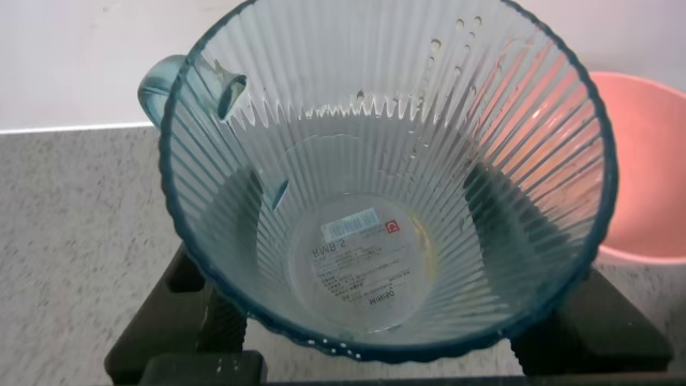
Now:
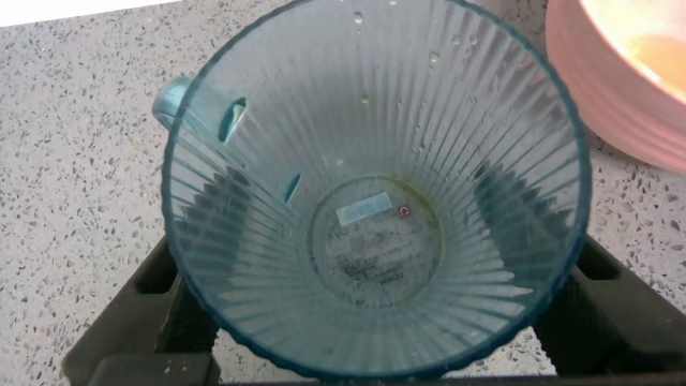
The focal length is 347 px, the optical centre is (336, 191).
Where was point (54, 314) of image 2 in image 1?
hidden
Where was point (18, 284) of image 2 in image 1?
hidden
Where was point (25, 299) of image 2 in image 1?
hidden
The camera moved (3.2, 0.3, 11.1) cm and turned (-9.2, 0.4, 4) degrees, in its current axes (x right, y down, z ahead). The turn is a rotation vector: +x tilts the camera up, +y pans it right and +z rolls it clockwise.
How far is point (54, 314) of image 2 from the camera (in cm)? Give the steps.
Match in image 1: hidden, so can't triangulate
Depth by eye ≈ 17.8 cm
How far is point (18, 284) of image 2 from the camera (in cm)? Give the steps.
Match in image 1: hidden, so can't triangulate
Depth by eye ≈ 18.6 cm
